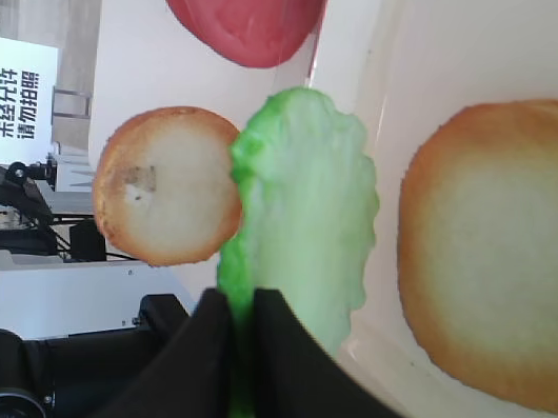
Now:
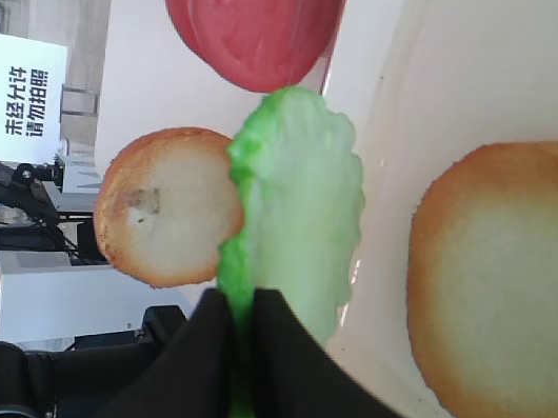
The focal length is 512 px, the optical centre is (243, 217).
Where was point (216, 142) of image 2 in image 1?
[210, 121]
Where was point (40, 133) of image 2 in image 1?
[31, 135]
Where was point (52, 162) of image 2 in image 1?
[44, 161]
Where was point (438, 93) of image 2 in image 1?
[425, 62]
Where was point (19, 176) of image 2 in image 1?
[12, 175]
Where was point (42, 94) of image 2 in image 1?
[33, 96]
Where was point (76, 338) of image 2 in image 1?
[71, 335]
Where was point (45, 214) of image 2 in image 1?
[39, 212]
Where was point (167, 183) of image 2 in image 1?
[164, 161]
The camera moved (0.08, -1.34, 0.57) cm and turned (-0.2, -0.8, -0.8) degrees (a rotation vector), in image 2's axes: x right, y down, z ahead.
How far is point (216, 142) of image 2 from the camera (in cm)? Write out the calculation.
Same point in image 1: (210, 121)
Lens distortion: small
With the camera's turn undone = (210, 121) rotated by (0.2, 0.8, 0.8) degrees = (219, 119)
Disparity in y = 119 - 142 = -23 px
Pixels from centre = 119 - 217 = -98 px
Depth = (focal length * move down - pixels from centre * move ahead) / disparity = (512 * (-1.34) - (-98) * 0.57) / (-23) = (-686.08 - (-55.86)) / (-23) = -630.22 / (-23) = 27.4 cm
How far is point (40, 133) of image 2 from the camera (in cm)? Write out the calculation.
Same point in image 1: (31, 135)
Lens distortion: small
With the camera's turn undone = (31, 135) rotated by (0.2, 0.8, 0.8) degrees = (40, 131)
Disparity in y = 131 - 133 = -2 px, too small to triangulate
Depth: about 244.2 cm
